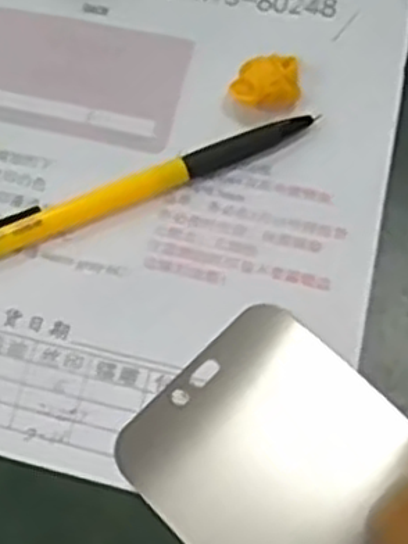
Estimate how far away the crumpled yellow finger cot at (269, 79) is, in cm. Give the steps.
Opposite edges: (228, 88), (300, 88)
True span ≈ 2.7 cm
Span in pixels = 300 − 228 = 72 px
Focal length ≈ 890 px
Distance from the camera = focal length × true span ÷ span in pixels = 890 × 2.7 ÷ 72 = 33.4 cm
